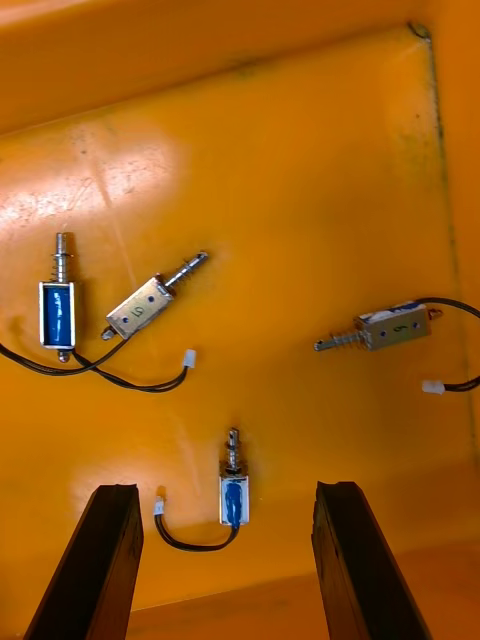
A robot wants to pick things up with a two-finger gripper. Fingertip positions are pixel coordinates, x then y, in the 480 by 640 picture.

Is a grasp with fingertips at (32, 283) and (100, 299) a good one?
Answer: Yes

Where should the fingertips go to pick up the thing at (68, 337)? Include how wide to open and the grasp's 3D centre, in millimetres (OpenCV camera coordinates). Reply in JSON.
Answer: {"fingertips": [[27, 359], [106, 256]], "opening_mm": 66, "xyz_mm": [-79, 0, 187]}

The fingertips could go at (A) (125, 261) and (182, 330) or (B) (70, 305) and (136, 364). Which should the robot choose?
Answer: A

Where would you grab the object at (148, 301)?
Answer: [[135, 258], [188, 318]]

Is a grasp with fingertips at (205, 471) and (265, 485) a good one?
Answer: Yes

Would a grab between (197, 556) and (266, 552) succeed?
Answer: No

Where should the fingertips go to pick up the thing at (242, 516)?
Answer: [[199, 490], [267, 494]]

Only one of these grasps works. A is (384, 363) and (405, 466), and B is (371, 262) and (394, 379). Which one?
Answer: B

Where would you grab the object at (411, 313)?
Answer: [[356, 292], [371, 362]]

